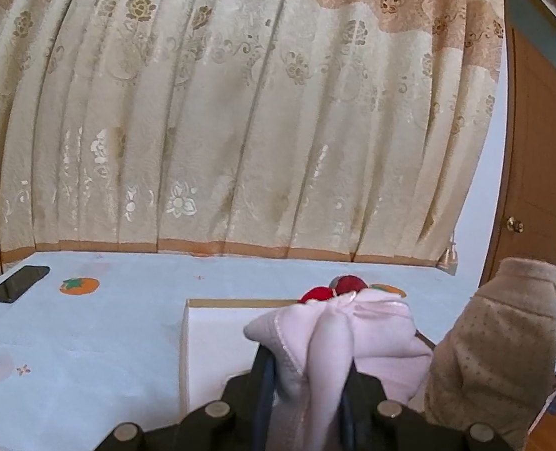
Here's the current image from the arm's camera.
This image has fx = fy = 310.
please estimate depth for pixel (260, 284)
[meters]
Roughly 0.573 meters.
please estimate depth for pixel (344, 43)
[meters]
Roughly 0.651 meters.
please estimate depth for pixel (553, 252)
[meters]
Roughly 1.174 meters.
